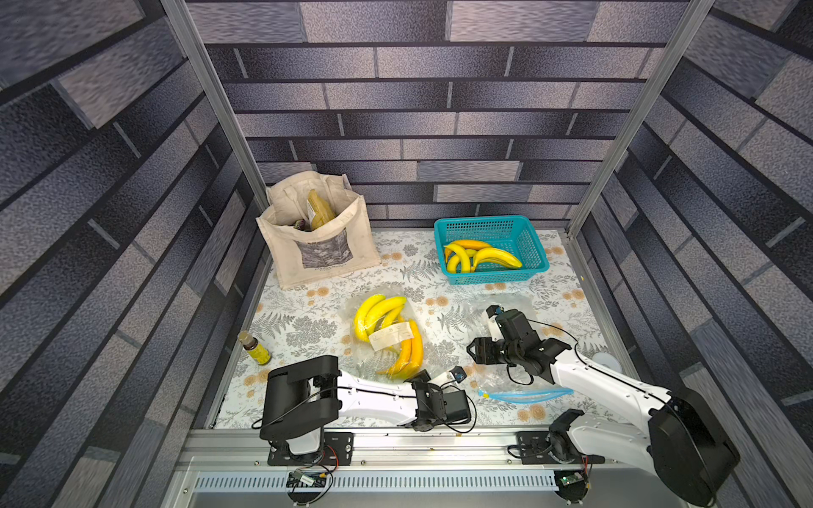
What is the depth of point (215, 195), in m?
0.872
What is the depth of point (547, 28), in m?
0.762
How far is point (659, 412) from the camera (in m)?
0.435
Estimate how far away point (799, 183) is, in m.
0.528
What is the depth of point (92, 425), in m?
0.535
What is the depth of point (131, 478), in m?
0.611
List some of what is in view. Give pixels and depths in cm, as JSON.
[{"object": "small yellow glass bottle", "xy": [259, 352], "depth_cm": 84.0}, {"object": "white round cap", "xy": [606, 359], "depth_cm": 84.3}, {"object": "beige canvas tote bag", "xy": [347, 244], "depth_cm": 98.8}, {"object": "yellow item in tote", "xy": [324, 212], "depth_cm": 95.7}]
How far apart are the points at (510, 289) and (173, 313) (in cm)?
95.9
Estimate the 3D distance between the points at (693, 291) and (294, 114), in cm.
115.5
